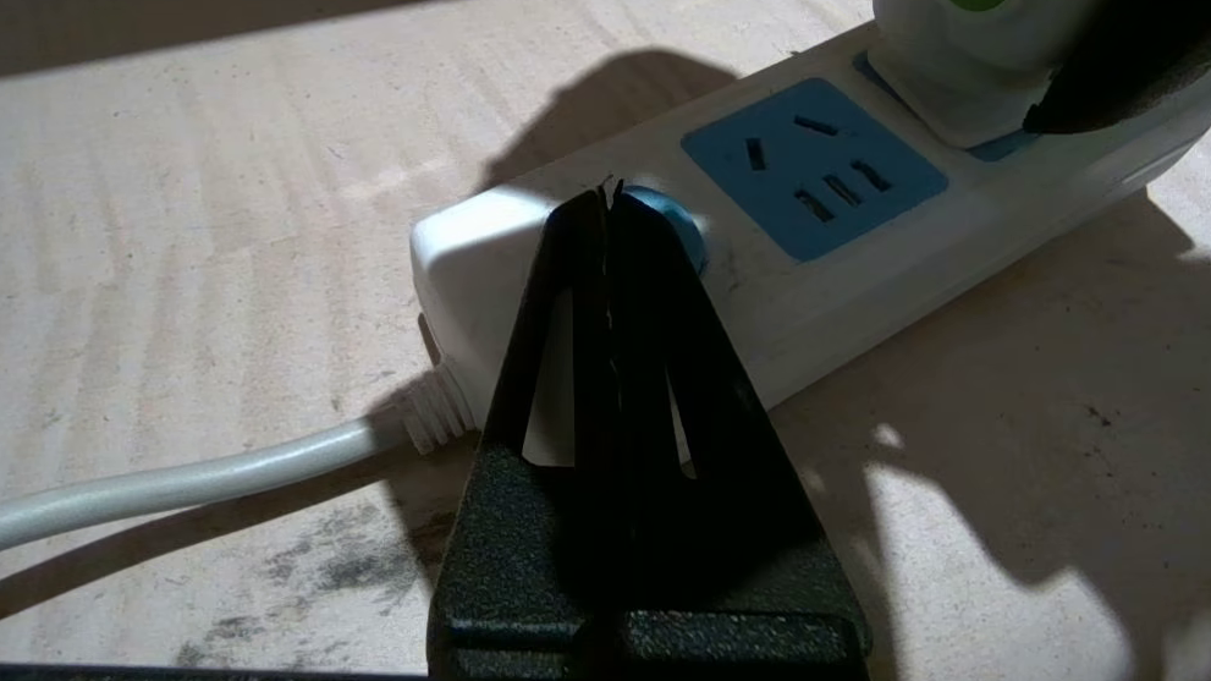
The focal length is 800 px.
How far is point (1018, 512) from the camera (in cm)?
13.2
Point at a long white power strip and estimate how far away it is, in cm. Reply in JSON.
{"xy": [809, 311], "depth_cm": 11.8}
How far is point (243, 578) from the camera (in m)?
0.12
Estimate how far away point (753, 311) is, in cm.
11.8
